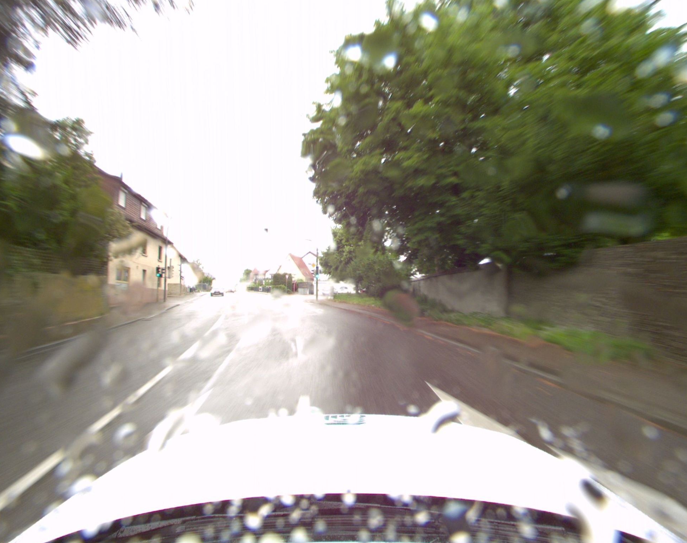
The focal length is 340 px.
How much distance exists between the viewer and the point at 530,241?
30.3 feet

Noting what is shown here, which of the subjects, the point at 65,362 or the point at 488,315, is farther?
the point at 488,315

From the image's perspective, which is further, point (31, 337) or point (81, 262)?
point (81, 262)

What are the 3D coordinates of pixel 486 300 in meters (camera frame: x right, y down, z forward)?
(5.65, 1.14, 13.76)

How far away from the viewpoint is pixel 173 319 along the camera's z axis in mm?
15215

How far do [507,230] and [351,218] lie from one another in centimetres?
1248

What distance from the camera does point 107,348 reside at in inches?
338

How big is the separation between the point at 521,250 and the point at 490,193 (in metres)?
1.86

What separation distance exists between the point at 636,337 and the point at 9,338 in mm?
15360

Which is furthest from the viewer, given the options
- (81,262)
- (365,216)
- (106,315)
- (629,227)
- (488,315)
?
(365,216)

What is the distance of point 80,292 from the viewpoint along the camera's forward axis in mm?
14820

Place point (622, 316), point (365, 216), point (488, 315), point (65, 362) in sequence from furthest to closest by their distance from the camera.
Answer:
point (365, 216) > point (488, 315) > point (622, 316) > point (65, 362)

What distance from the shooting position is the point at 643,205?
29.3 ft

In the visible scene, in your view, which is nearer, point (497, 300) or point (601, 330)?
point (601, 330)

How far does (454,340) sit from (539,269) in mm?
4266

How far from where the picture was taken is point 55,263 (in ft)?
42.5

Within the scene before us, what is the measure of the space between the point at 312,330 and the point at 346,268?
78.2 ft

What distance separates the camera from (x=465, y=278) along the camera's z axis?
15.9 meters

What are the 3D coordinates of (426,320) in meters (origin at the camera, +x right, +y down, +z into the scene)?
(3.20, 1.88, 13.31)

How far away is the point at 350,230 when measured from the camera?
19791 mm

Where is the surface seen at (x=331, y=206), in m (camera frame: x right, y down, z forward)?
(-0.54, -2.74, 14.85)

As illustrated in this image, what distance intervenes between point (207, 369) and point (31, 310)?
9.64 metres

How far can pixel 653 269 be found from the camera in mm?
6973
